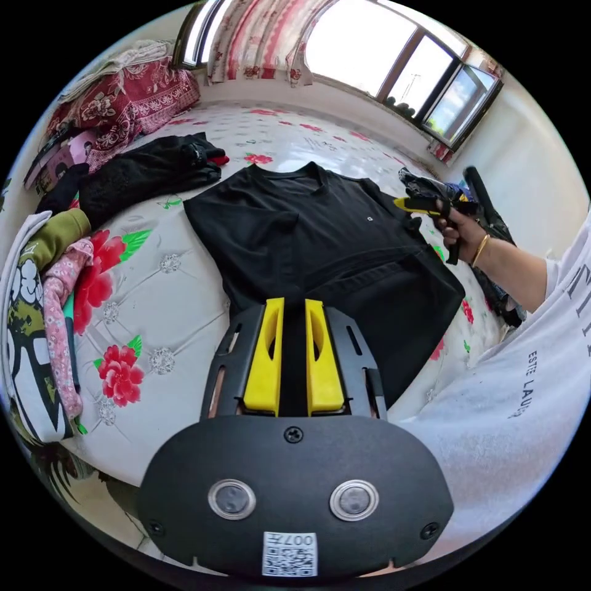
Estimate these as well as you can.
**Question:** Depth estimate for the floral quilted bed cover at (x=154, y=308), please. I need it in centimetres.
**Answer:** approx. 18.9 centimetres

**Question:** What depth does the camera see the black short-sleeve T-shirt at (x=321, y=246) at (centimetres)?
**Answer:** approx. 30.2 centimetres

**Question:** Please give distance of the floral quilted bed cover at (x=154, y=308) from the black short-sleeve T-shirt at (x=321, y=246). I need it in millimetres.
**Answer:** approx. 285 millimetres

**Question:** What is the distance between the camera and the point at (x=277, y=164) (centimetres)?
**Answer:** approx. 41.3 centimetres

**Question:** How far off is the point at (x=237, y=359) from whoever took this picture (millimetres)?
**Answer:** approx. 76 millimetres

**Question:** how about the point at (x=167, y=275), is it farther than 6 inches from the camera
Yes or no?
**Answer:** yes

